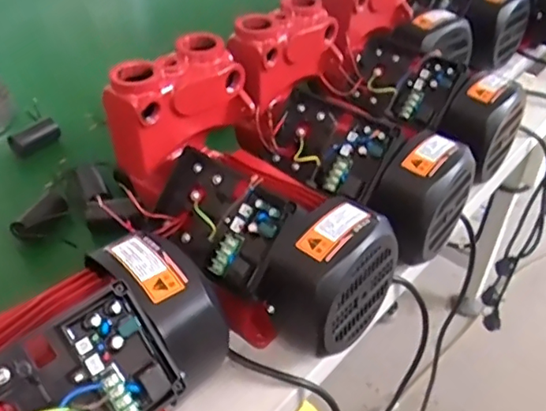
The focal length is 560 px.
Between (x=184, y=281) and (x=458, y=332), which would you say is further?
(x=458, y=332)

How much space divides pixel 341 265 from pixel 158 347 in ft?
0.48

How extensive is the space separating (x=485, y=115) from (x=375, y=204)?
181 mm

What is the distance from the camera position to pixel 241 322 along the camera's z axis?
1.644ft

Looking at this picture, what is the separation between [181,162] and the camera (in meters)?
0.49

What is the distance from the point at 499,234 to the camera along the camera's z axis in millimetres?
1324

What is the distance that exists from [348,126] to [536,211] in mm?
537

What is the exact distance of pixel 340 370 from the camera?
1274 millimetres

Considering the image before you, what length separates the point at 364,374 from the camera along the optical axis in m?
1.30

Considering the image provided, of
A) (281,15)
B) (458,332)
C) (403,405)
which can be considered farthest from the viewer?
(458,332)

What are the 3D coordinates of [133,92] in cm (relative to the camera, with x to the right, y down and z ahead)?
(-10.9, -8.9, 44.1)

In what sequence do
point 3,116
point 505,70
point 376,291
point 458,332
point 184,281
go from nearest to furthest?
1. point 184,281
2. point 376,291
3. point 3,116
4. point 505,70
5. point 458,332

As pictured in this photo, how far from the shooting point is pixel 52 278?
1.936 ft

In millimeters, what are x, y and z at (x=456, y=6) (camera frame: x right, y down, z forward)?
(280, -303, 863)

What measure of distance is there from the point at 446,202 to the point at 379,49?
232 millimetres

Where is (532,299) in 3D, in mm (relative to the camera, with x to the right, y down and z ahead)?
(656, 239, 1429)

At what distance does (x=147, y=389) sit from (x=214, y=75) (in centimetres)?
26.8

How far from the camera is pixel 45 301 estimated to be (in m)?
0.40

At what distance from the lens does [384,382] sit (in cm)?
131.0

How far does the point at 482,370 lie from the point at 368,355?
0.879 ft

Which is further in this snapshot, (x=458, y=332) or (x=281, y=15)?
(x=458, y=332)

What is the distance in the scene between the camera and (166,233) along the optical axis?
0.50 m

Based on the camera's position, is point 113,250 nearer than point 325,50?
Yes
